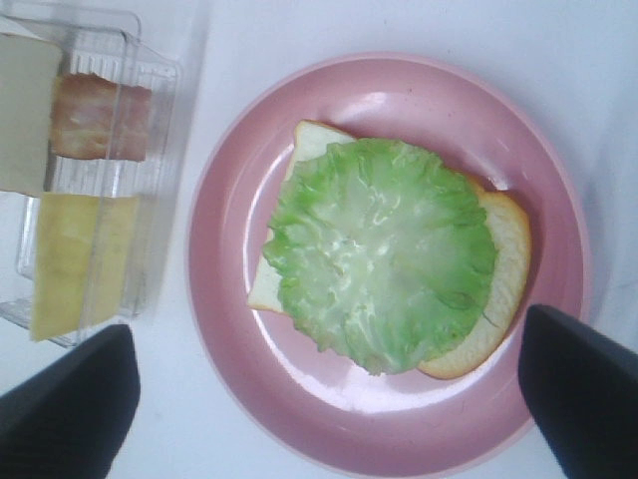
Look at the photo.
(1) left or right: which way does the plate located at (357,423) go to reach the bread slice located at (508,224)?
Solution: Right.
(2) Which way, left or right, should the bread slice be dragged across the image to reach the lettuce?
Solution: Left.
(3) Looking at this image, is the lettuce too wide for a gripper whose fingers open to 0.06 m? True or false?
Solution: True.
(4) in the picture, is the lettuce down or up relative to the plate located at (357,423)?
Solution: Up.
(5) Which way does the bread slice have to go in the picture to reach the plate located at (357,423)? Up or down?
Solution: Down.
